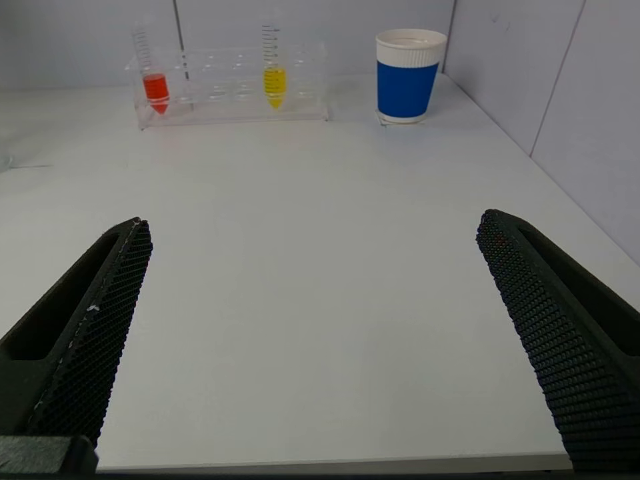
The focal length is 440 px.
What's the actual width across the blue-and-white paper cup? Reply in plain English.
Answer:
The physical width of the blue-and-white paper cup comes out to 6.3 cm.
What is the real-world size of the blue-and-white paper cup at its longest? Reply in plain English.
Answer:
The object referred to as the blue-and-white paper cup is roughly 10.9 cm long.
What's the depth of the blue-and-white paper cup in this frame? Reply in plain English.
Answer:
The blue-and-white paper cup sits 45.7 cm from the camera.
